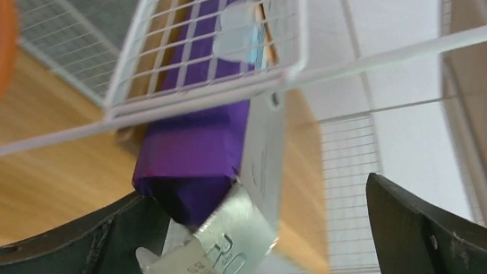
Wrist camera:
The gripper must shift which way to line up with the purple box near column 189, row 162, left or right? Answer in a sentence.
To bring the tool in line with the purple box near column 189, row 162, nudge it left.
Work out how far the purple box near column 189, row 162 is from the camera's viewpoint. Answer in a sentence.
From the viewpoint of this photo, the purple box near column 189, row 162 is 11.2 cm away.
